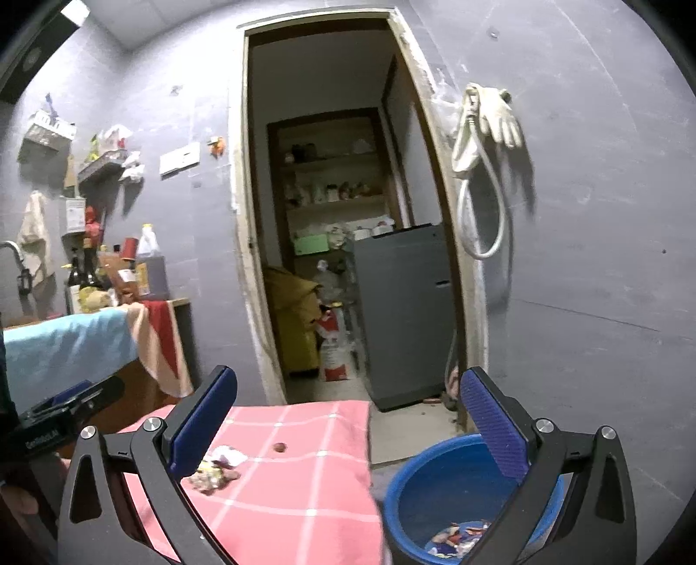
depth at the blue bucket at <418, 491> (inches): 14.1
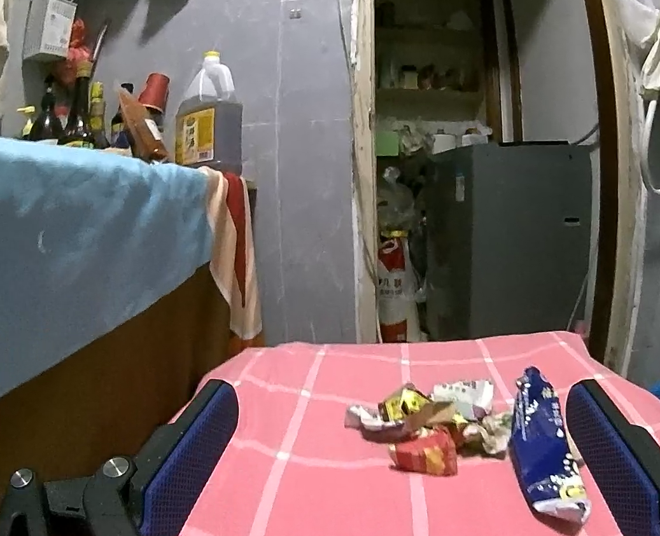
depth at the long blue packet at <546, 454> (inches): 9.0
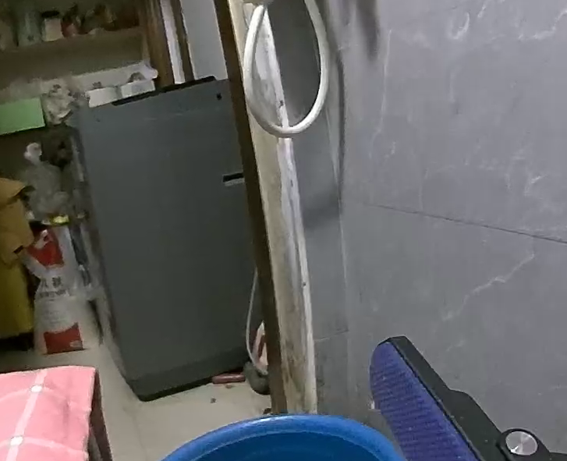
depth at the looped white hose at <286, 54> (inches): 35.9
